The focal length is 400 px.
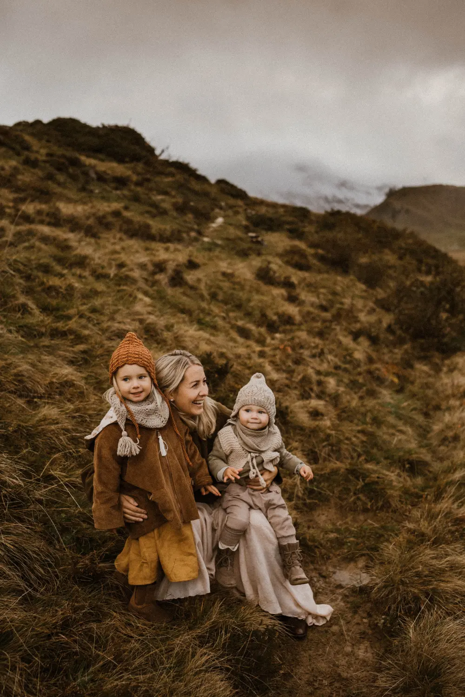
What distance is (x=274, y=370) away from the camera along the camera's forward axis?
21.8 feet

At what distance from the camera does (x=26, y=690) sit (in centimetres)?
178

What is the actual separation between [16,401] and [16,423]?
1.33 ft

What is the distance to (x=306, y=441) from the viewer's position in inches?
206

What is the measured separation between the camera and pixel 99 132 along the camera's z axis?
1888cm

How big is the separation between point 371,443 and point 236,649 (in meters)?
3.66

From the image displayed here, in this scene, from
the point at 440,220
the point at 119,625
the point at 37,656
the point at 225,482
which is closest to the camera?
the point at 37,656

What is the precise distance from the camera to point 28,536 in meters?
2.57

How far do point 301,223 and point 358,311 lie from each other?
7415 millimetres

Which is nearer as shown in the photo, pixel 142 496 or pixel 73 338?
pixel 142 496

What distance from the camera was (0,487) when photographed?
276 cm

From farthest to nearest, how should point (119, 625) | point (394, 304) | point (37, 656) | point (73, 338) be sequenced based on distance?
point (394, 304)
point (73, 338)
point (119, 625)
point (37, 656)

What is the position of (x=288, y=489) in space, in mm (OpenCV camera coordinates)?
(630, 1594, 4480)

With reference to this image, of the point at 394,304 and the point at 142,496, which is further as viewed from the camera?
the point at 394,304

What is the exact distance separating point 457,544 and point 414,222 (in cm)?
2912

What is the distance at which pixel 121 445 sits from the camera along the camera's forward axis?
7.27 feet

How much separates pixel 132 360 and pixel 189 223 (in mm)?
11793

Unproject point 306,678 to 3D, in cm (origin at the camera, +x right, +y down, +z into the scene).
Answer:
(49, 219, 262)

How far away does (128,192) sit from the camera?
13891 mm

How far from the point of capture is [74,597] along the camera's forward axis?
2336 mm

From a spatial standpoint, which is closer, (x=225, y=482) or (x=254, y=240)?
(x=225, y=482)

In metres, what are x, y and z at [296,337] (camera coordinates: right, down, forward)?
(1.30, -0.23, 7.98)

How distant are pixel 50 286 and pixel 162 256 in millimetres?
3570
